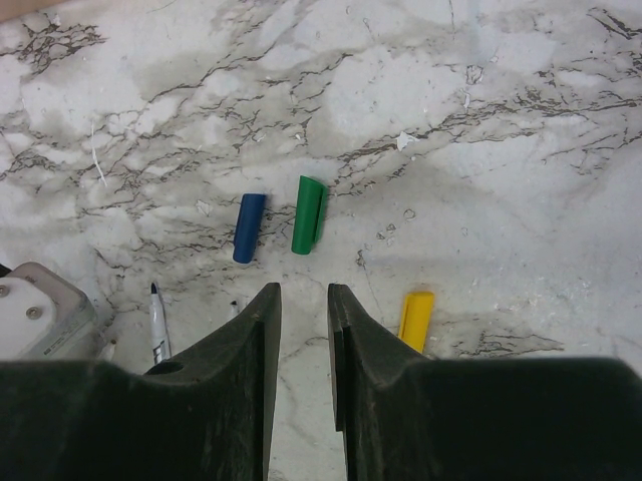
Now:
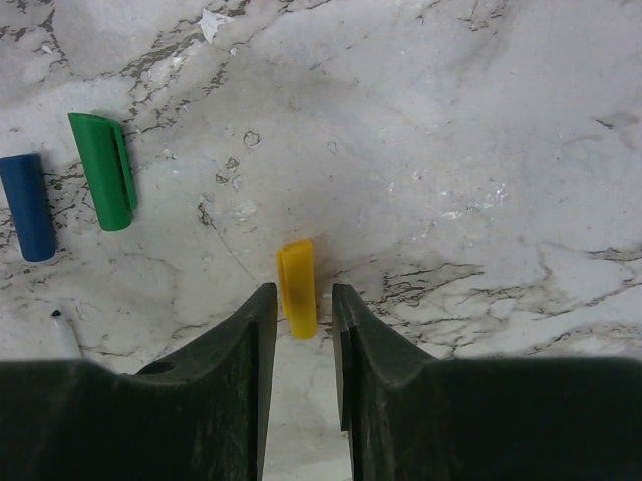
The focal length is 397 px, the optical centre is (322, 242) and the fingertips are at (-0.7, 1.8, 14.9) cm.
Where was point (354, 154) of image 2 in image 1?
[479, 239]
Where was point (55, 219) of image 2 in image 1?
[259, 239]
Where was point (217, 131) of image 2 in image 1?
[387, 204]
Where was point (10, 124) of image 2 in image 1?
[257, 174]
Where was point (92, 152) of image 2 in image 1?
[306, 201]
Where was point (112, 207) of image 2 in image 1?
[303, 238]
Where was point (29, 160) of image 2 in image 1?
[260, 198]
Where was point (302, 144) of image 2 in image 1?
[443, 224]
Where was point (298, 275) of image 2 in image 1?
[415, 317]
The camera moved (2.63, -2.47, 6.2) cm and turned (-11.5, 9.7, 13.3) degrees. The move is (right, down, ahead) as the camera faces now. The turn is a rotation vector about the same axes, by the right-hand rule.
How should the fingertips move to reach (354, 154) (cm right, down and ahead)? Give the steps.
In image 1: (479, 239)
Lens distortion: small
Without the rotation = (479, 239) rotated by (11.5, -9.7, -13.3) degrees = (395, 133)
Shift in x = 395 − 354 = 41 px
Pixels from centre = 395 − 322 = 73 px
Depth = (focal length × move right − pixels from centre × move ahead) ÷ shift = (397 × 2.63 − 73 × 6.2) ÷ 41 = (1044.11 − 452.6) ÷ 41 = 591.51 ÷ 41 = 14.4 cm
Right of the camera = (x − centre x) × depth ÷ focal length = (354 − 322) × 14.4 ÷ 397 = 1.2 cm
Down from the camera = (y − centre y) × depth ÷ focal length = (154 − 242) × 14.4 ÷ 397 = -3.2 cm
Offset = (right, down, depth) − fingertips = (1.2, -3.2, 14.4) − (-0.7, 1.8, 14.9) = (1.9, -5.0, -0.5) cm
Between the fingers? no
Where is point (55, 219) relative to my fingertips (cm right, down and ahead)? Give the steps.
In image 1: (259, 239)
Lens distortion: small
Without the rotation = (259, 239) rotated by (11.5, -9.7, -13.3) degrees = (178, 181)
Shift in x = 178 − 55 = 123 px
Pixels from centre = 178 − 322 = -144 px
Depth = (focal length × move right − pixels from centre × move ahead) ÷ shift = (397 × 2.63 − (-144) × 6.2) ÷ 123 = (1044.11 − (-892.8)) ÷ 123 = 1936.91 ÷ 123 = 15.7 cm
Right of the camera = (x − centre x) × depth ÷ focal length = (55 − 322) × 15.7 ÷ 397 = -10.6 cm
Down from the camera = (y − centre y) × depth ÷ focal length = (219 − 242) × 15.7 ÷ 397 = -0.9 cm
Offset = (right, down, depth) − fingertips = (-10.6, -0.9, 15.7) − (-0.7, 1.8, 14.9) = (-9.9, -2.7, 0.8) cm
Between the fingers? no
